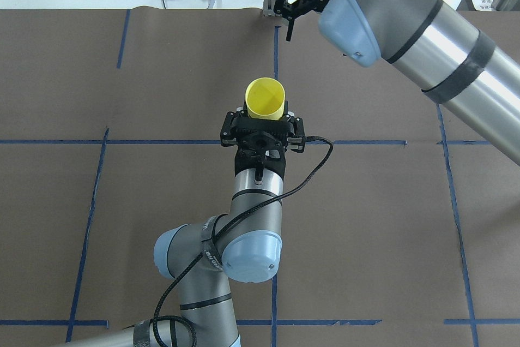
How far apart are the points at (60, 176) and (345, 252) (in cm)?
65.8
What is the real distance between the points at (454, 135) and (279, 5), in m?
0.562
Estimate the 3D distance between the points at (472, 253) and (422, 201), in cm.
14.9
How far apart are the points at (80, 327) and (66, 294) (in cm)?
7.3
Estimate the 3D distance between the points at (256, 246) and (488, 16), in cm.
97.1
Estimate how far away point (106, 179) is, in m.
0.860
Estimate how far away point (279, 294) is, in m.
0.777
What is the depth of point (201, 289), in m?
0.529
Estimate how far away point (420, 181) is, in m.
0.865
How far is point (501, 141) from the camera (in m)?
0.402
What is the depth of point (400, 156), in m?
0.890
